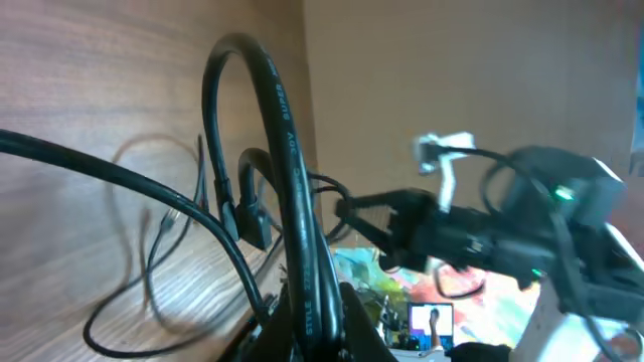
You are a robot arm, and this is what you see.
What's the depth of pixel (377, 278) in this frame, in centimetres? Somewhere near 265.3 cm.
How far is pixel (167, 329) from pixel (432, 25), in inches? Looks like 34.8 in.
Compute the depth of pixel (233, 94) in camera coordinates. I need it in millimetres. Around 584 mm.
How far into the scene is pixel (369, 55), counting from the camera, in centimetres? That's 90.4 cm.
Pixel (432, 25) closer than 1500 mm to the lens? yep
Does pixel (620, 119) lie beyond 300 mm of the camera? yep
